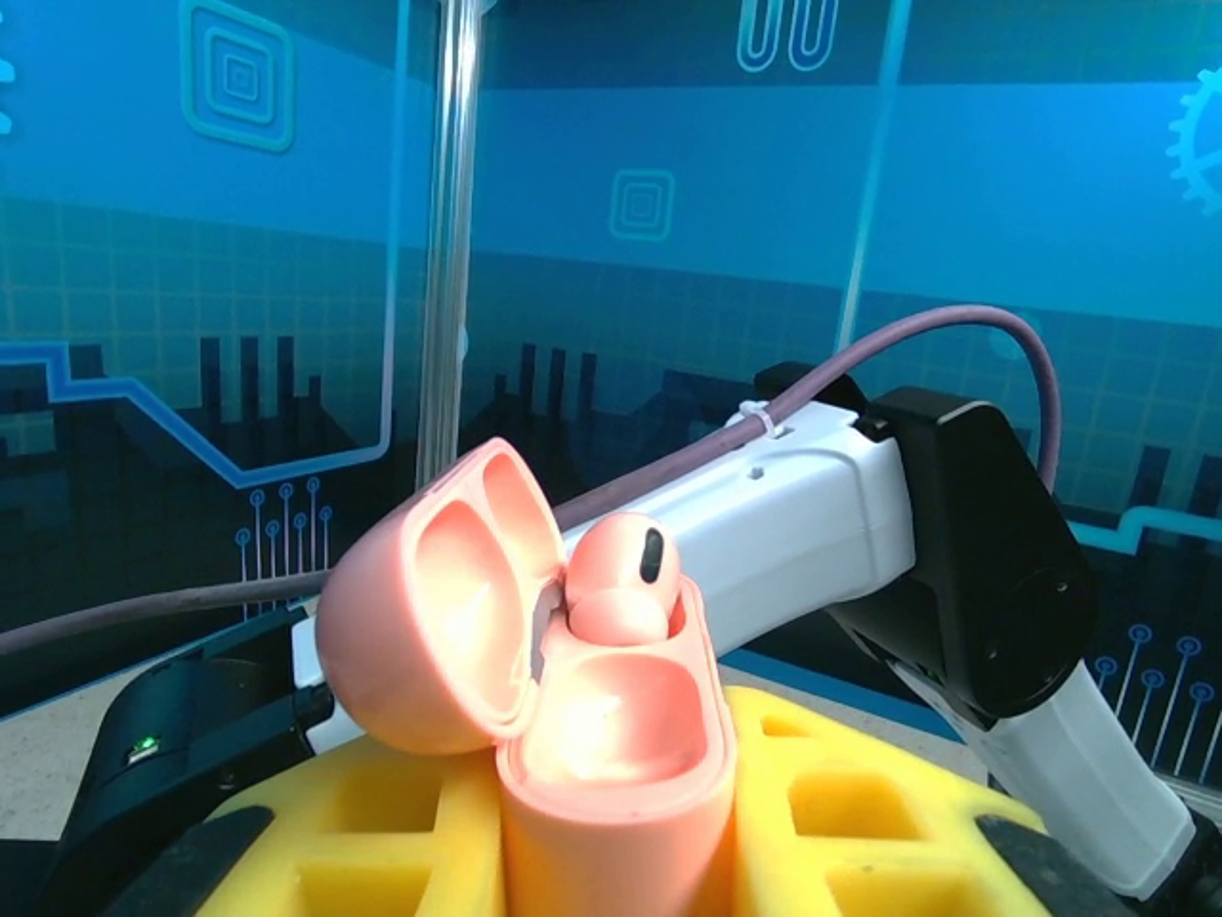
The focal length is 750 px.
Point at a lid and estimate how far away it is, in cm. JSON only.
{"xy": [426, 606], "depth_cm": 5.7}
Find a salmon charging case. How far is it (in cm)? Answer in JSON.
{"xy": [617, 749], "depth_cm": 6.8}
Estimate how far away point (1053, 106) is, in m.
0.64
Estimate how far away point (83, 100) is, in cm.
57.7
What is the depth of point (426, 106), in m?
0.89
